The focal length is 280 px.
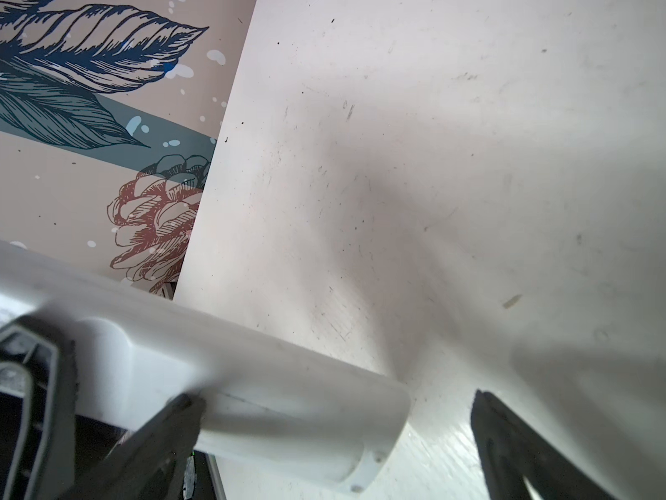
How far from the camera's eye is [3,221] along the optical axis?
1.265ft

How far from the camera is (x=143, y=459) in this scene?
0.069 m

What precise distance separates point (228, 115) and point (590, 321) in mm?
436

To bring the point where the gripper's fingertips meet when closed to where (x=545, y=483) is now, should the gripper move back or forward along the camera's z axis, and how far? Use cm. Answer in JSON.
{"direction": "back", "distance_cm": 3.2}

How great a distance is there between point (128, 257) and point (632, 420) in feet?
1.979

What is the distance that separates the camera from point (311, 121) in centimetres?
24.3

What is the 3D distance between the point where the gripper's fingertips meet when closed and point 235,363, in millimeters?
35

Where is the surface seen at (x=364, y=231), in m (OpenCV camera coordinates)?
(0.021, -0.011, 0.182)

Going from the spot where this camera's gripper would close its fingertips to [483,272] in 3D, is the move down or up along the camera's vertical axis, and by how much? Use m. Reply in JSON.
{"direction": "up", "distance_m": 0.040}

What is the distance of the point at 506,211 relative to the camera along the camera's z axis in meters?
0.122

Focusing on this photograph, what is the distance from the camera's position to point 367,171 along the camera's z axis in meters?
0.187

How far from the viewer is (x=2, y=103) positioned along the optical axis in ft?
1.123

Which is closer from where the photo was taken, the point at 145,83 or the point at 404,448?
the point at 404,448

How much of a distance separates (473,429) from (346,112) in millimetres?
195

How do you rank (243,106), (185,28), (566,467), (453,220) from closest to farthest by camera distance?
(566,467)
(453,220)
(243,106)
(185,28)

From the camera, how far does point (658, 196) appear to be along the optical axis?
9.0cm

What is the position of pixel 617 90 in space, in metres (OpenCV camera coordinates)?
(0.104, -0.055, 0.100)

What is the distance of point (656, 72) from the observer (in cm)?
9.3

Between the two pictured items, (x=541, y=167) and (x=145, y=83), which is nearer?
(x=541, y=167)

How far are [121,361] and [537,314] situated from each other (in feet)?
0.487

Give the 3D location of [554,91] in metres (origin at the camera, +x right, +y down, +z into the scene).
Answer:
(0.092, -0.062, 0.114)

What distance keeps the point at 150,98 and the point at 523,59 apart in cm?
48.0

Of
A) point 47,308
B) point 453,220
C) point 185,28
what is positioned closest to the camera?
point 47,308

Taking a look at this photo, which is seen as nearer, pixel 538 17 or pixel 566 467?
pixel 566 467

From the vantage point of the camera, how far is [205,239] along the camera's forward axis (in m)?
0.403

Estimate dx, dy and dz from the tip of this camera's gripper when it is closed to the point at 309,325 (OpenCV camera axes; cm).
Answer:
(-1.8, 0.3, 11.7)

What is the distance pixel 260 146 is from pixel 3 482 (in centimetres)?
28.2
